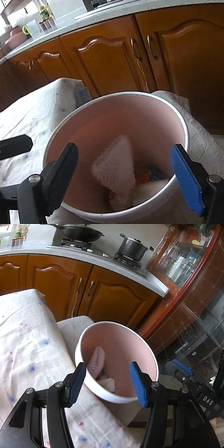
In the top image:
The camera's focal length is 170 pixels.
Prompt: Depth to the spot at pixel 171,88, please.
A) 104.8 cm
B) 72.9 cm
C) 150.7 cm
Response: B) 72.9 cm

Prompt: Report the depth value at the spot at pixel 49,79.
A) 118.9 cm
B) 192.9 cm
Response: A) 118.9 cm

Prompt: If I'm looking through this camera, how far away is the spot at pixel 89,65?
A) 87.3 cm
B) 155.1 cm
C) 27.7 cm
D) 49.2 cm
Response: A) 87.3 cm

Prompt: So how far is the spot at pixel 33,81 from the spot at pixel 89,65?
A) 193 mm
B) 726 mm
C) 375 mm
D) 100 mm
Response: B) 726 mm

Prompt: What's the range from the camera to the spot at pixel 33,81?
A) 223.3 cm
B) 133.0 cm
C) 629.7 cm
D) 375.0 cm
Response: B) 133.0 cm

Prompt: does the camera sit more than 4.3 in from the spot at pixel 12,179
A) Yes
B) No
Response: A) Yes

